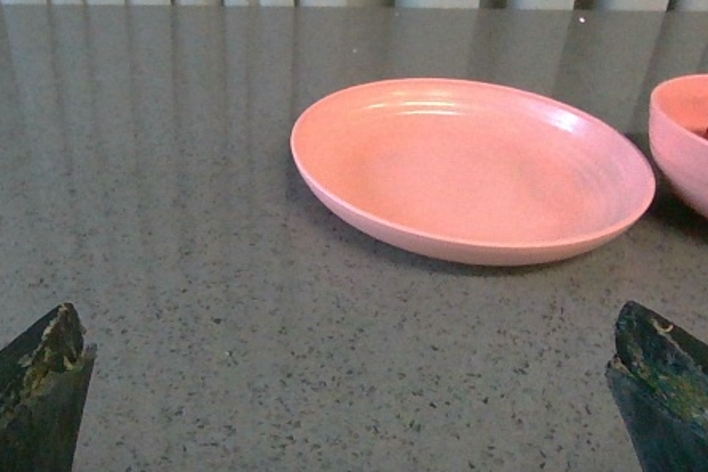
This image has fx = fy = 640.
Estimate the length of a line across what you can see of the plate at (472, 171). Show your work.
Physical size ≈ 18.3 cm
Opposite edges: (290, 142), (650, 202)
Size in pixels = √((650 - 290)² + (202 - 142)²) = 365 px
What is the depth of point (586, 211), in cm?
33.7
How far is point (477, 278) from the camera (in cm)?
29.9
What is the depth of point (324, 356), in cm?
25.4
